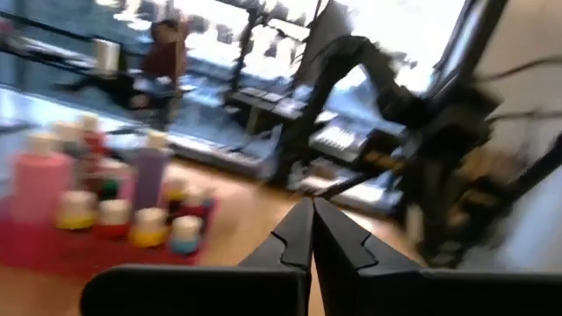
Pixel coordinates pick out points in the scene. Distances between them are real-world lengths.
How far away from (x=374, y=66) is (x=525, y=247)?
11.350 feet

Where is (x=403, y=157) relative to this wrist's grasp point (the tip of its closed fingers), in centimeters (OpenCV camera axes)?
(14.7, -2.4, 26.3)

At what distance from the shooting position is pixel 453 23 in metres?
1.106

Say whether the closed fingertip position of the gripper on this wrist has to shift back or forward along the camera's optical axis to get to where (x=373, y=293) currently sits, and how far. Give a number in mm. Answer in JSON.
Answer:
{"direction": "back", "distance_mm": 60}

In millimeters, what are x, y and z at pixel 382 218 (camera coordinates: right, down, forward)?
(292, 169, 839)

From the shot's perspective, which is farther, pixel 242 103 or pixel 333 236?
pixel 242 103

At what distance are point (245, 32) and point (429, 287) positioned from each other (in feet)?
4.643

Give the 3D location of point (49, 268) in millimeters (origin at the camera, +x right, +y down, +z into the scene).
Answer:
(-285, 130, 342)

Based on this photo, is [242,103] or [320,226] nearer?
[320,226]

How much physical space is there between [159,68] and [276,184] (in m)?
2.097

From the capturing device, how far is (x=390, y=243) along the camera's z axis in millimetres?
701

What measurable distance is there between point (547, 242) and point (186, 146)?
3.507 metres

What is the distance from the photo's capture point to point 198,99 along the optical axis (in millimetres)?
3331

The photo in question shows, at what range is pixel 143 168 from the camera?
0.433 m

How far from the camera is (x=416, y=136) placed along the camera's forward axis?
394mm

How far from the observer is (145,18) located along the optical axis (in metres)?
3.098

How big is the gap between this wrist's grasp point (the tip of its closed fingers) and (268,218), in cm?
54.7

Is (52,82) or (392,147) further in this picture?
(52,82)

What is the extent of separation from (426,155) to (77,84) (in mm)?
3688

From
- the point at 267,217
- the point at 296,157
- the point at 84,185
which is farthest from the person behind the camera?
the point at 296,157

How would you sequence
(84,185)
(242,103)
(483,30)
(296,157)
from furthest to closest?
1. (242,103)
2. (483,30)
3. (296,157)
4. (84,185)

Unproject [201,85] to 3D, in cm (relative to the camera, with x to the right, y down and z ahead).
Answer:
(-95.3, -87.6, 329.2)

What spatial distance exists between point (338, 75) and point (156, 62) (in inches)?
87.85

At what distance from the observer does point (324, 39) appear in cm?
113.0

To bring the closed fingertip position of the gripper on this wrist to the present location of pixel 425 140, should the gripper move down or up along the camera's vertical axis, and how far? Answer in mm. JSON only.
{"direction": "up", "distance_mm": 45}

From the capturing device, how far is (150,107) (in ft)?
7.664

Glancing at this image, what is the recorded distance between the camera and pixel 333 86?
68.8 centimetres
